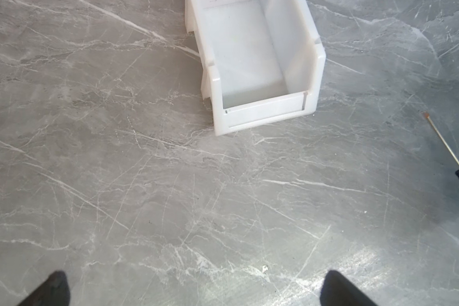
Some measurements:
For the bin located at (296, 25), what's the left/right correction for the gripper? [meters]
0.110 right
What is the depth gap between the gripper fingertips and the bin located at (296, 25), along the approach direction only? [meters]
0.245
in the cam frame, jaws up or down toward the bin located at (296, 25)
up
